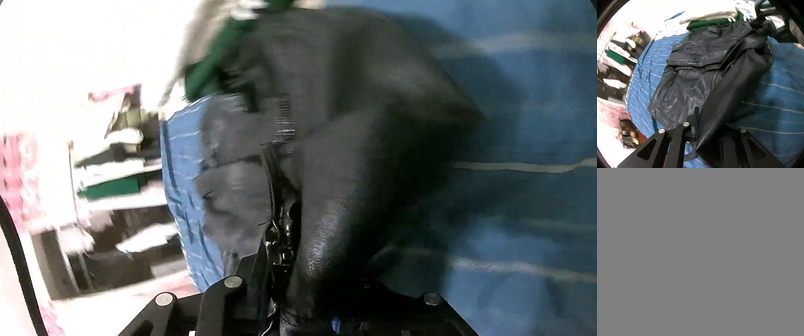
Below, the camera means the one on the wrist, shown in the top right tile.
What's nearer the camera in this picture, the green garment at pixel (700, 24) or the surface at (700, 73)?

Looks like the surface at (700, 73).

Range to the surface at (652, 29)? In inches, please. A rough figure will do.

I'd say 43 in.

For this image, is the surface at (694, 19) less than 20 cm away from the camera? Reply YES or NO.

NO

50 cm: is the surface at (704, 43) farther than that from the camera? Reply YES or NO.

NO

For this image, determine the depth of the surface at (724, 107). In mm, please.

65 mm or so.

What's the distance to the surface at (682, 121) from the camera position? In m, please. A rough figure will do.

I'd say 0.22 m.

